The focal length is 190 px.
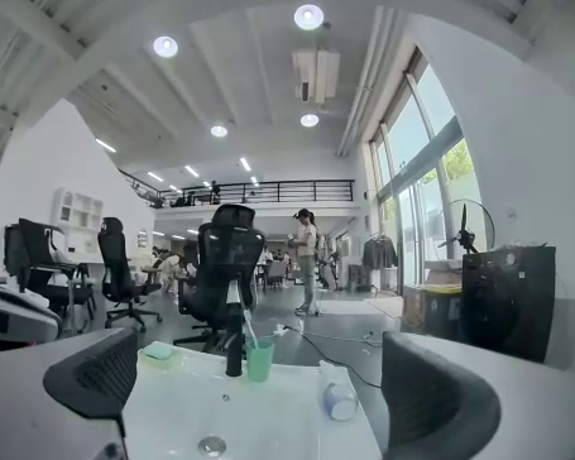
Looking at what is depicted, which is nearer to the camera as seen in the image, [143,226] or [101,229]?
[101,229]

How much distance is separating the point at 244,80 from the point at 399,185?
494.5cm

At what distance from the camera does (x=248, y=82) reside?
481.6 cm

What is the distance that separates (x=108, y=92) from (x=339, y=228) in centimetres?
968.5

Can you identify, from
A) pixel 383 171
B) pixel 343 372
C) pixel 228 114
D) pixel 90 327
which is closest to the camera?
pixel 343 372

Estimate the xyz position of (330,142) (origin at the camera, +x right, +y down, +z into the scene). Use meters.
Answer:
(1.650, -3.252, 6.956)

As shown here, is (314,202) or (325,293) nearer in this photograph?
(325,293)

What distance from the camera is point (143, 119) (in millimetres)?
5650

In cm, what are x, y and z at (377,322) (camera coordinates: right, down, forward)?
(128.1, 125.2, 244.8)

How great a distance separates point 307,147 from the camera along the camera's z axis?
22.858 feet

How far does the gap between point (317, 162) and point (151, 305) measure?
269.24 inches

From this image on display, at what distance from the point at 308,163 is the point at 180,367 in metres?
7.400

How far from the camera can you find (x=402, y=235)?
14.356ft

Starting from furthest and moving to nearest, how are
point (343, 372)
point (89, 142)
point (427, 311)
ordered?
point (89, 142), point (427, 311), point (343, 372)

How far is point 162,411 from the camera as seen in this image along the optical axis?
0.236 metres

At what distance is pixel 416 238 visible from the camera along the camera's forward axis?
3.724m

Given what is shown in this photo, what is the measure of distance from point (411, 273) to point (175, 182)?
9409 millimetres

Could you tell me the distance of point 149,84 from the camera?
4.247 meters

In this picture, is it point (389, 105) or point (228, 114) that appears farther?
point (228, 114)

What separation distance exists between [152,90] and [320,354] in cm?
778.6

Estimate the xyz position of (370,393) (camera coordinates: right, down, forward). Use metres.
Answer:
(0.563, 0.991, 0.942)

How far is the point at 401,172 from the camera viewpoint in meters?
4.153

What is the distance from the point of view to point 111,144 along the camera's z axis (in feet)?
19.701
